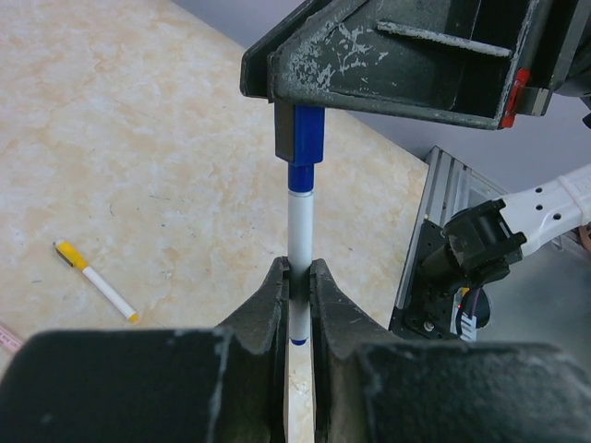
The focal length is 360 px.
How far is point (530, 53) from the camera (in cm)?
11.9
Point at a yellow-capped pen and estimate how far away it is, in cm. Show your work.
Position in the image: (66, 251)
Opposite edges: (56, 241), (136, 320)
Apparent span = √((136 − 56)² + (320 − 241)²) = 112 px
True span ≈ 11.2 cm
Distance from the camera = focal length × true span ÷ apparent span = 360 × 11.2 ÷ 112 = 36.0 cm
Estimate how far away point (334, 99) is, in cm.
10.1
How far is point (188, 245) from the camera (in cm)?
42.0
